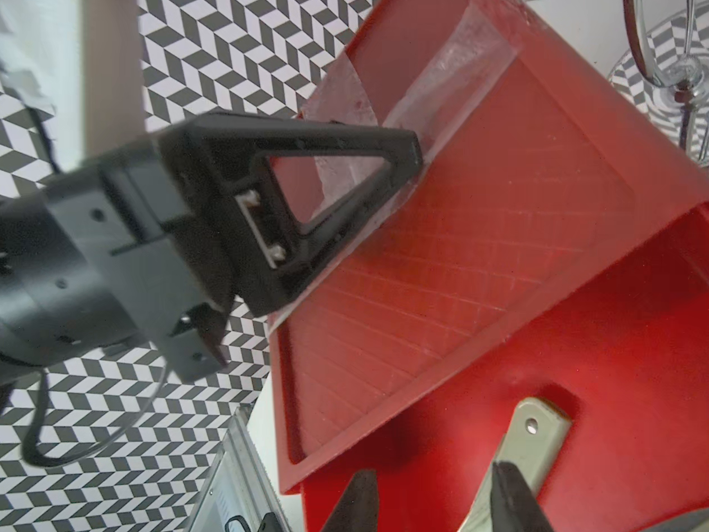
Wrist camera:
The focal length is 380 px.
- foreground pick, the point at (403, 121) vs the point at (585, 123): the point at (585, 123)
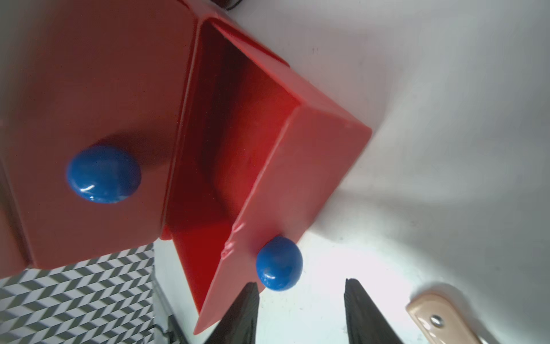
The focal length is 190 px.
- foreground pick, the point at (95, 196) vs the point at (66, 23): the point at (66, 23)
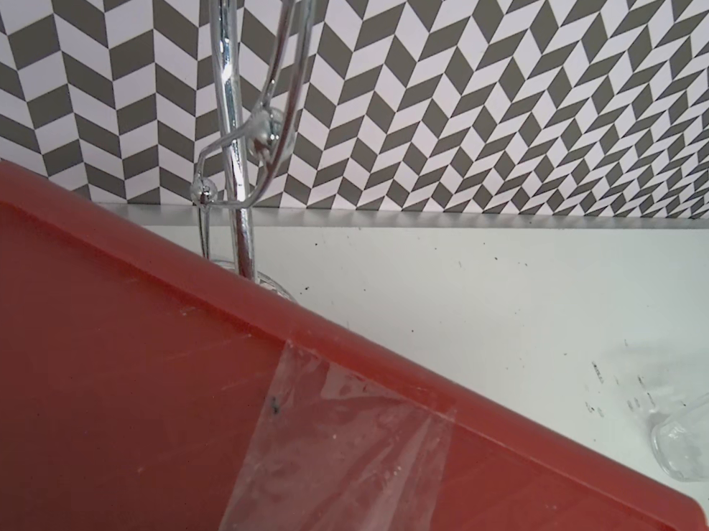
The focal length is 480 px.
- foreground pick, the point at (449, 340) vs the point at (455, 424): the point at (455, 424)
